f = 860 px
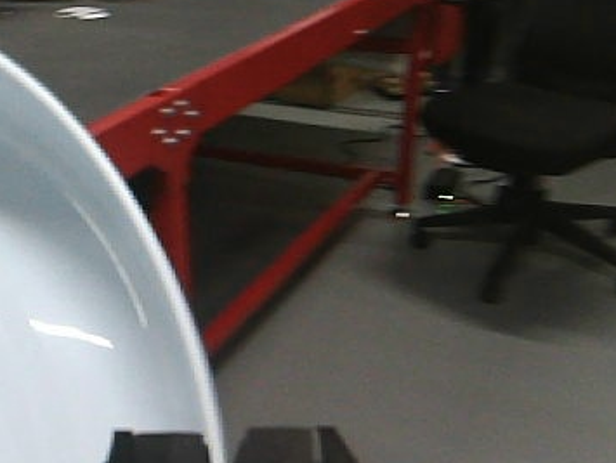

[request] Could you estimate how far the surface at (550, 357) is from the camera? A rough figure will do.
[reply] Depth: 2.0 meters.
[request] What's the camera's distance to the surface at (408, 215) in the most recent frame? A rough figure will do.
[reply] Depth: 2.8 meters.
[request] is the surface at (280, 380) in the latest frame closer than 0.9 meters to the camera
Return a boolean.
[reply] false
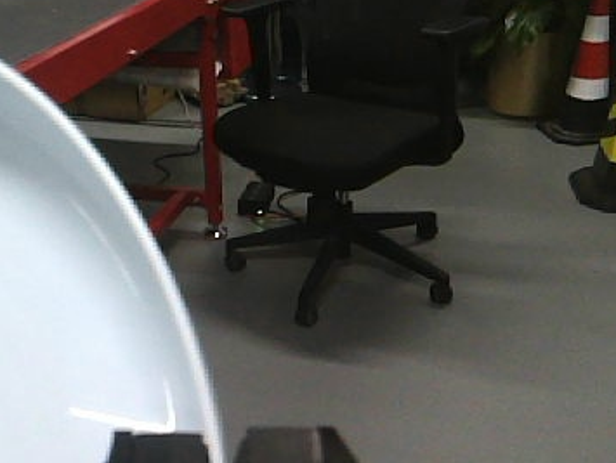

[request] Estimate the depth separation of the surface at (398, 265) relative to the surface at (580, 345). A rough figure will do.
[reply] My estimate is 0.4 meters.
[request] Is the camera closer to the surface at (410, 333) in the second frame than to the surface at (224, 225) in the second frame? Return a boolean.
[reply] true
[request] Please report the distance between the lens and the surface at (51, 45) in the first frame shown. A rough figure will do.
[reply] 1.5 meters.
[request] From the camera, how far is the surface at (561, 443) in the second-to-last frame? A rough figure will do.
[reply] Estimated at 1.8 meters.
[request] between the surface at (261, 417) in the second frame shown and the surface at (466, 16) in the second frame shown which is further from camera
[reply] The surface at (466, 16) in the second frame shown is the more distant one.
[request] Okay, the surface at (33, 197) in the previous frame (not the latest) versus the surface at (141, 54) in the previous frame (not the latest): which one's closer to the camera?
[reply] The surface at (33, 197) in the previous frame (not the latest).
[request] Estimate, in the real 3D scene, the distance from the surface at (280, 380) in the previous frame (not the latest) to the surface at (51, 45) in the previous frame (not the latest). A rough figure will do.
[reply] Looks like 0.9 meters.
